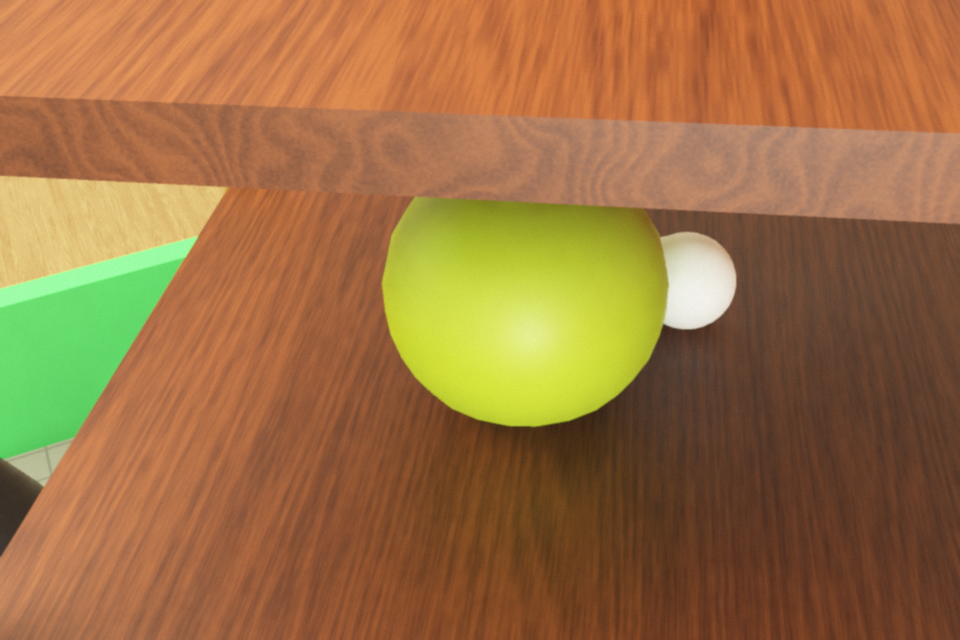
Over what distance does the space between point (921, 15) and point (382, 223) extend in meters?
0.245

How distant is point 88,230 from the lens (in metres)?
2.397

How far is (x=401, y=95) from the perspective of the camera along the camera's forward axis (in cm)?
14.4

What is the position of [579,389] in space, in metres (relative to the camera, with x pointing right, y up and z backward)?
(0.024, -0.017, -0.267)

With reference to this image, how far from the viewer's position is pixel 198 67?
6.02 inches

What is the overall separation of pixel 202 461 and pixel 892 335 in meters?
0.203

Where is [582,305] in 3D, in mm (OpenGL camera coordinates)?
(24, 3, -257)

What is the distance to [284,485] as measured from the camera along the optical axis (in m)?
0.286

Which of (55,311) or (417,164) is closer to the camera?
(417,164)

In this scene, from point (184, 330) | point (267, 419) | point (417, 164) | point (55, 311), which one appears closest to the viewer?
point (417, 164)

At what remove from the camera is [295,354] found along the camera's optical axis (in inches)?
12.89

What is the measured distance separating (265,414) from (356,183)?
0.171m

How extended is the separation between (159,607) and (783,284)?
0.688 feet

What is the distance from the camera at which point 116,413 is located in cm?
31.0

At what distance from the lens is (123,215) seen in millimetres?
2440

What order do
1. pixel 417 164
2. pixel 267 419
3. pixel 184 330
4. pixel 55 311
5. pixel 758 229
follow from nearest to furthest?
pixel 417 164 → pixel 267 419 → pixel 184 330 → pixel 758 229 → pixel 55 311

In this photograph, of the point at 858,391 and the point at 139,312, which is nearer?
the point at 858,391

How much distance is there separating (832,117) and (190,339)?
0.793 feet

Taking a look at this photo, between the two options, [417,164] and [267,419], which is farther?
[267,419]

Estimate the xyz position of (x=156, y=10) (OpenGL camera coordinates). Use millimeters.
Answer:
(-50, 48, -169)

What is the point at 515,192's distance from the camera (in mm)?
146

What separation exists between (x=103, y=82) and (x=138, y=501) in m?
0.160

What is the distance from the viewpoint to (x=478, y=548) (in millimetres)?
267
